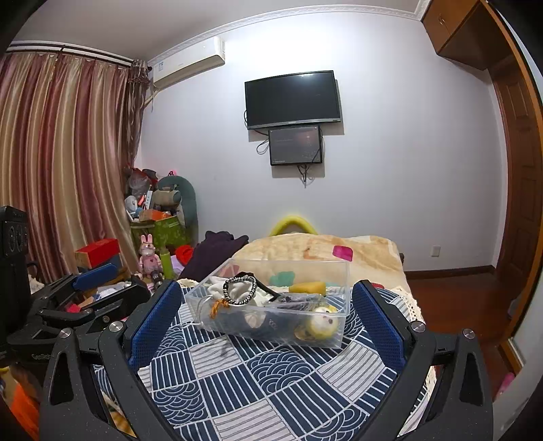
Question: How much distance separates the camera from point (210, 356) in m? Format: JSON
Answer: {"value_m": 0.27}

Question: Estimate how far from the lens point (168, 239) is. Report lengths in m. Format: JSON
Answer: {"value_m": 1.63}

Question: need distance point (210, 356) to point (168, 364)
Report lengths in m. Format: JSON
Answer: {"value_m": 0.07}

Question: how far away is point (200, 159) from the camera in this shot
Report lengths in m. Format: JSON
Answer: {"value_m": 1.80}

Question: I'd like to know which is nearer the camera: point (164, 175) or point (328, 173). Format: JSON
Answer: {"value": "point (328, 173)"}

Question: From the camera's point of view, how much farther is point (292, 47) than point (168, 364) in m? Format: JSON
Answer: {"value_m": 1.04}

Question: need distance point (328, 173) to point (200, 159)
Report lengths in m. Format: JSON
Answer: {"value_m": 1.13}

